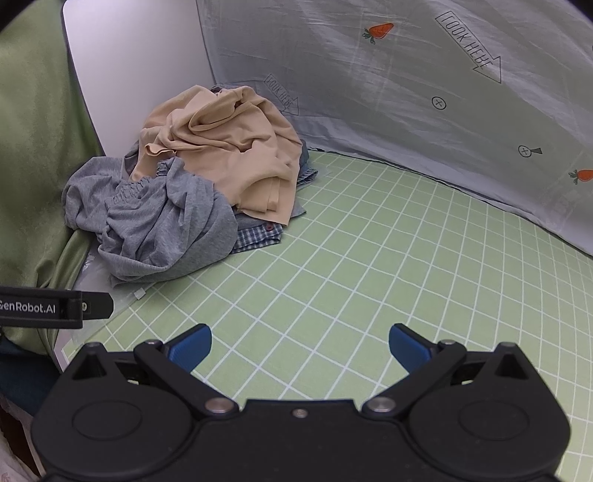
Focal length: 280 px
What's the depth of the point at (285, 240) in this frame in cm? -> 40.9
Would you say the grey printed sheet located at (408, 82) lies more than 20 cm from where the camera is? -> yes
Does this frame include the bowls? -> no
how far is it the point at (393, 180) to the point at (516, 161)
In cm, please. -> 26.2
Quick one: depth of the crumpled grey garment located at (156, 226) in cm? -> 35.2
